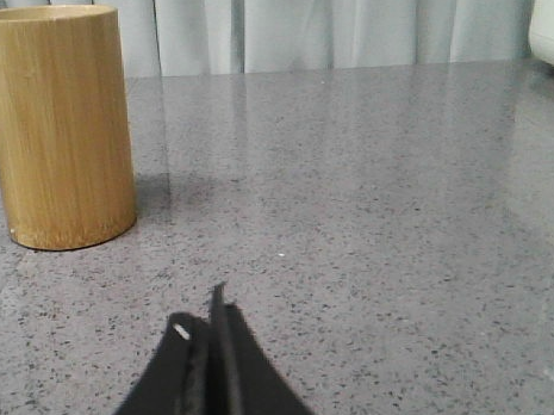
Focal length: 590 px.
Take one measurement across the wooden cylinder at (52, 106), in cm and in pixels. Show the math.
Actual size ≈ 15.0 cm
Opposite edges: (41, 6), (68, 248)
Apparent size = √((68 − 41)² + (248 − 6)²) = 244 px
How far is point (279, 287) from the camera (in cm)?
29.5
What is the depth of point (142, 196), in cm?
41.3
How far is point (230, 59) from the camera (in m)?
0.750
